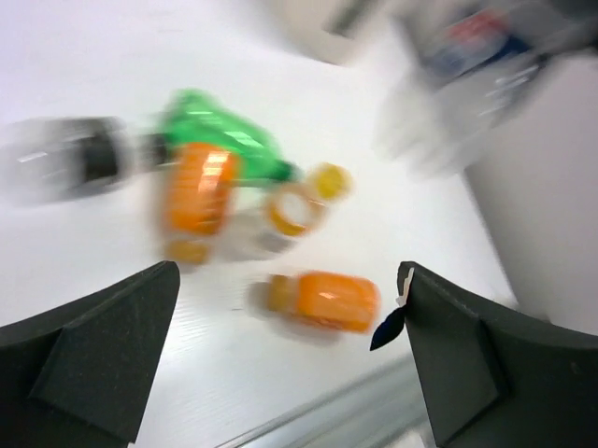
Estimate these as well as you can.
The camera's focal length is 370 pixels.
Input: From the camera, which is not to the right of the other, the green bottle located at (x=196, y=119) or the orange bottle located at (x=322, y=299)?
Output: The green bottle.
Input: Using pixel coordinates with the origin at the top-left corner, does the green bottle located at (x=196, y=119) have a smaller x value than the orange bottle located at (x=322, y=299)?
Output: Yes.
